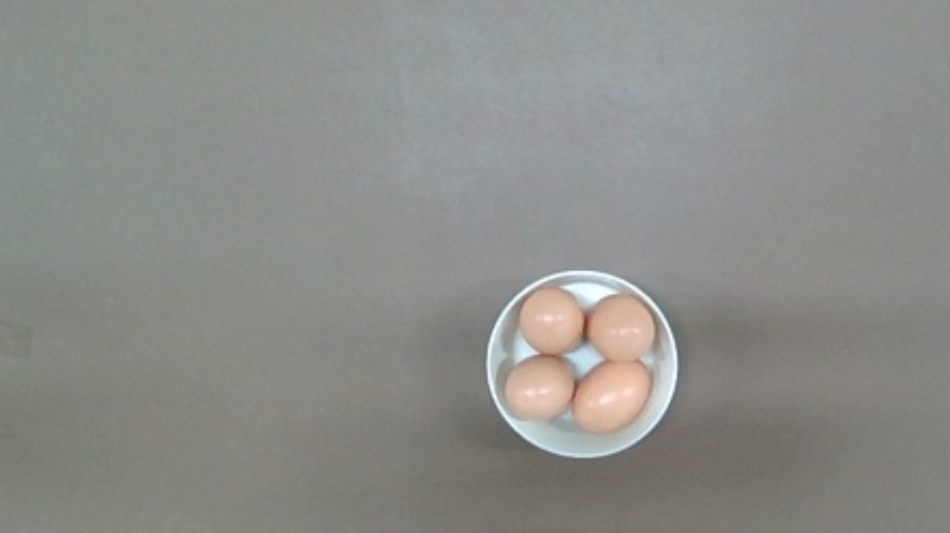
- estimated depth of the bowl: 528 mm
- width of the bowl in scene: 119 mm
- the brown egg seen at <609, 398> width: 46 mm
- measured distance the brown egg seen at <609, 398> to the bowl seen at <562, 439>: 41 mm
